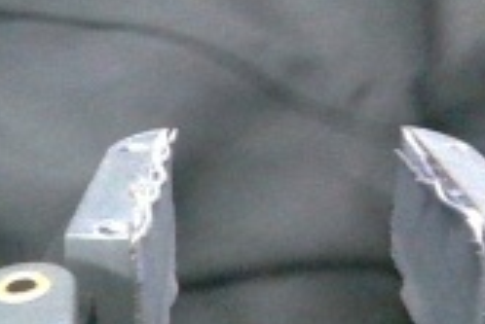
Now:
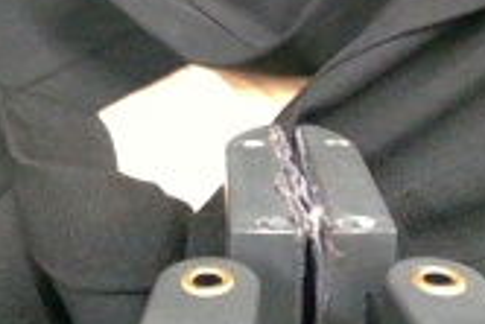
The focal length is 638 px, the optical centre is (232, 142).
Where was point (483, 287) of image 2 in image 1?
on the gripper
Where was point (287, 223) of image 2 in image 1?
moved
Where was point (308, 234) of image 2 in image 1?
moved
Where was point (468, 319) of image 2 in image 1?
on the gripper
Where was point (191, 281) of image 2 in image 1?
on the gripper
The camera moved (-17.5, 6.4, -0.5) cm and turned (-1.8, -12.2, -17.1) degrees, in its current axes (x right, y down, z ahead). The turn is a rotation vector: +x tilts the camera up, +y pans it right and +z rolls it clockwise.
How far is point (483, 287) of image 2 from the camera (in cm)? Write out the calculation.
In image 1: it moves with the camera, so can't triangulate
Depth by eye ≈ 7.0 cm
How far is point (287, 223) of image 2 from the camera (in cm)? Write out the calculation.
In image 1: it moved, so can't triangulate
Depth by eye ≈ 7.9 cm
